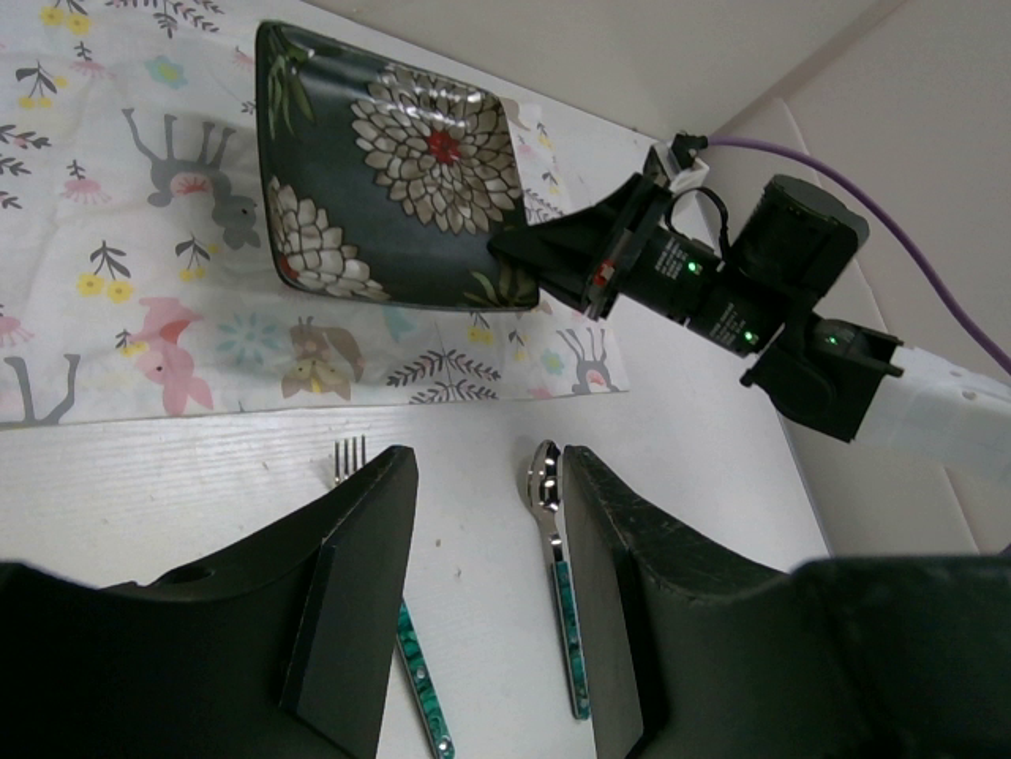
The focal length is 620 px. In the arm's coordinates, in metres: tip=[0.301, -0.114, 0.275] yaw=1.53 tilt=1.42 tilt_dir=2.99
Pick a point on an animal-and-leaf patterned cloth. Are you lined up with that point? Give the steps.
Animal-and-leaf patterned cloth: at (146, 304)
Spot straight below the gripper: (210, 604)
Gap right in the image ≈ -0.074 m
Gap up in the image ≈ 0.164 m
Image right, in the arm's axes = (cos(yaw), sin(yaw)) = (cos(1.53), sin(1.53)) = (0.041, 0.999)
Image up, in the arm's axes = (-sin(yaw), cos(yaw)) = (-0.999, 0.041)
Move = gap right × image right + gap up × image up = -0.074 × (0.041, 0.999) + 0.164 × (-0.999, 0.041) = (-0.167, -0.067) m
Target = tip + move = (0.301, -0.114) + (-0.167, -0.067) = (0.134, -0.181) m
Distance to move = √((-0.167)² + (-0.067)²) = 0.180 m
Lined up (within 0.02 m)? 0.180 ≥ 0.02, so no
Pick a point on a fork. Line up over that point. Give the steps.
Fork: at (349, 449)
Spot straight below the gripper: (210, 604)
Gap right in the image ≈ 0.069 m
Gap up in the image ≈ 0.108 m
Image right, in the arm's axes = (cos(yaw), sin(yaw)) = (cos(1.53), sin(1.53)) = (0.041, 0.999)
Image up, in the arm's axes = (-sin(yaw), cos(yaw)) = (-0.999, 0.041)
Move = gap right × image right + gap up × image up = 0.069 × (0.041, 0.999) + 0.108 × (-0.999, 0.041) = (-0.105, 0.073) m
Target = tip + move = (0.301, -0.114) + (-0.105, 0.073) = (0.196, -0.041) m
Distance to move = √((-0.105)² + 0.073²) = 0.128 m
Already lined up (within 0.02 m)? 0.128 ≥ 0.02, so no
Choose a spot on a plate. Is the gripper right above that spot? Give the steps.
Plate: at (390, 177)
Spot straight below the gripper: (210, 604)
Gap right in the image ≈ 0.037 m
Gap up in the image ≈ 0.265 m
Image right, in the arm's axes = (cos(yaw), sin(yaw)) = (cos(1.53), sin(1.53)) = (0.041, 0.999)
Image up, in the arm's axes = (-sin(yaw), cos(yaw)) = (-0.999, 0.041)
Move = gap right × image right + gap up × image up = 0.037 × (0.041, 0.999) + 0.265 × (-0.999, 0.041) = (-0.263, 0.048) m
Target = tip + move = (0.301, -0.114) + (-0.263, 0.048) = (0.038, -0.066) m
Distance to move = √((-0.263)² + 0.048²) = 0.267 m
Lined up (within 0.02 m)? 0.267 ≥ 0.02, so no
